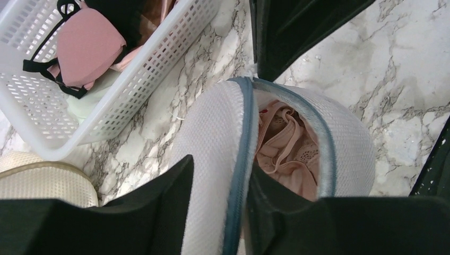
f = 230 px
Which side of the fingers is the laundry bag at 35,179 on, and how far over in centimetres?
25.2 centimetres to the left
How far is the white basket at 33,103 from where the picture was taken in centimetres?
about 33.7 centimetres
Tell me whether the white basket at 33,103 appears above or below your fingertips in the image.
above
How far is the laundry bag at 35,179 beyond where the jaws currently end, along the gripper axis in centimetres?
about 6.7 centimetres
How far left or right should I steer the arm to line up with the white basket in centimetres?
27.9 centimetres to the left
